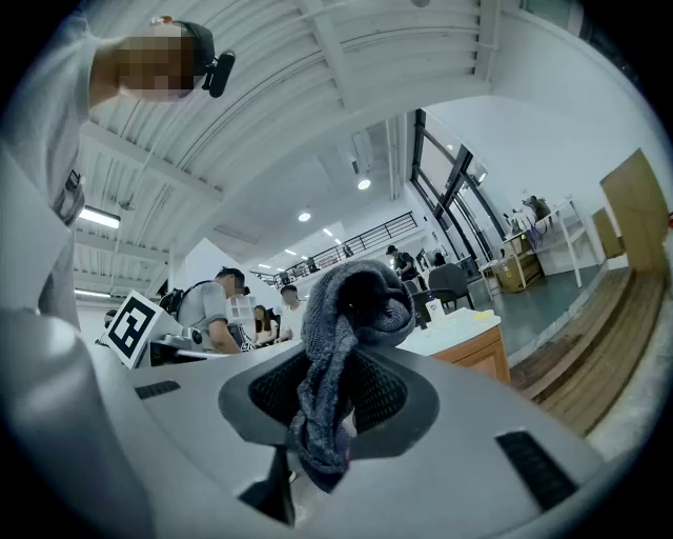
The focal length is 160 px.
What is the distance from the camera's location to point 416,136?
3.46 m

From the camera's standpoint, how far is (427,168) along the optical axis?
4.01 m

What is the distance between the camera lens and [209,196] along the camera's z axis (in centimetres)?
157.9

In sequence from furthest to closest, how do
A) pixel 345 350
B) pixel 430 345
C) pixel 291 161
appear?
pixel 291 161 > pixel 430 345 > pixel 345 350

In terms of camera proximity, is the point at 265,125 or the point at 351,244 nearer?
the point at 265,125

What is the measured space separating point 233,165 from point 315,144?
95.9cm

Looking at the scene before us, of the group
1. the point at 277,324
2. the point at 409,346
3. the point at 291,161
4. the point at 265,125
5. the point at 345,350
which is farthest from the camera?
the point at 277,324

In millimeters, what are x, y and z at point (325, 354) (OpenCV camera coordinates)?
(-5, 47, 77)

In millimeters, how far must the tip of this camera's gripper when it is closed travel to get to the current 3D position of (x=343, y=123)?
1905

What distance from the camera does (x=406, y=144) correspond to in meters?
3.77

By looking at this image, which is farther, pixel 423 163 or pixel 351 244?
pixel 351 244

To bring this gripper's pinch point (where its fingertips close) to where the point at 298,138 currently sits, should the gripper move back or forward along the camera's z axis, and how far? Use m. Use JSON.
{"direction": "forward", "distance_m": 1.263}

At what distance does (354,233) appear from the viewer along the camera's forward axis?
6151 millimetres

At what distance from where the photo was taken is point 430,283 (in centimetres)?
167.4

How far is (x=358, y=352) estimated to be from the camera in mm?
76

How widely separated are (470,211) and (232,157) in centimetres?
472.1

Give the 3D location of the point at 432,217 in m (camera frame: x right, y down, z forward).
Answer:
(3.403, -1.670, 4.881)

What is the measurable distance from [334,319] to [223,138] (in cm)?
206.5

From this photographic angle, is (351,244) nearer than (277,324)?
No

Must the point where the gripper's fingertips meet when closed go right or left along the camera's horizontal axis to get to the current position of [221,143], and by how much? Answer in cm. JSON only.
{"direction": "left", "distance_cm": 117.6}

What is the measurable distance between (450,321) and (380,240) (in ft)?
17.38

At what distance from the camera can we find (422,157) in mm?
3934

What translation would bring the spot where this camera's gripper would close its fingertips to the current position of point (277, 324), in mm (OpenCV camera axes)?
(-886, 867, 2198)

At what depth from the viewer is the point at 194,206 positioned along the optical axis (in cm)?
163.2

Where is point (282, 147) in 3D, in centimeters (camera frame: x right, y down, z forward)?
(-55.6, -125.2, 142.2)

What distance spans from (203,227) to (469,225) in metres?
5.58

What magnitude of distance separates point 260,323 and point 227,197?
6.126 feet
